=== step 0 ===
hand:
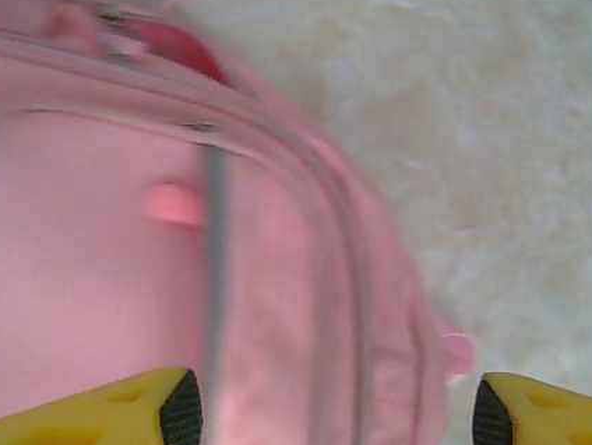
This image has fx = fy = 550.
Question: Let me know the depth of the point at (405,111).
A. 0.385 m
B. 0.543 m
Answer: A

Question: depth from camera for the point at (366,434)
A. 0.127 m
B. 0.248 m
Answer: B

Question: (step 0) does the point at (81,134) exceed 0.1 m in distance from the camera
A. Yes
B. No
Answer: A

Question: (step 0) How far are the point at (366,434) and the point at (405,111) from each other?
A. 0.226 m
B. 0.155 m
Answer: A

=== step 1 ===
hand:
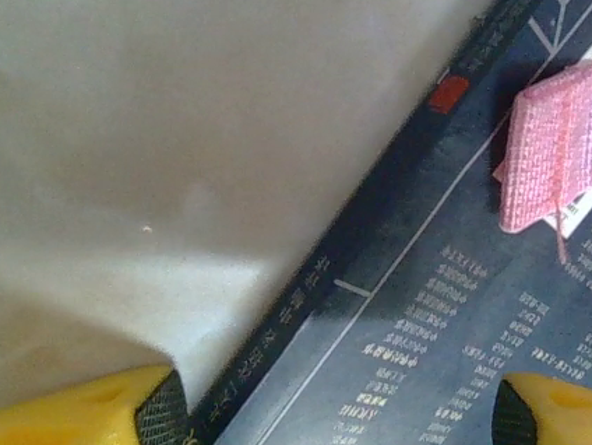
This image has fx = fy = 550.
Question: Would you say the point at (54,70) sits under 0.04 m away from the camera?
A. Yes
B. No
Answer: B

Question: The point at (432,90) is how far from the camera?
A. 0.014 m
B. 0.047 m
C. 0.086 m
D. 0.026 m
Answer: C

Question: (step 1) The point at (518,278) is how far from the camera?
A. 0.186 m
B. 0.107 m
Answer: B

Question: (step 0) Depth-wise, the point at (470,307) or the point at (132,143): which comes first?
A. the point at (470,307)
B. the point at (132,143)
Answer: B

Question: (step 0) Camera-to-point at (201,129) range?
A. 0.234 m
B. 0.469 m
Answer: A

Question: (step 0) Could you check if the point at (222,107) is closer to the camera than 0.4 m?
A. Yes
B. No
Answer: A

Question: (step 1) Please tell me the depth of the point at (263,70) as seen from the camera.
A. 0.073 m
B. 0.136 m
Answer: A

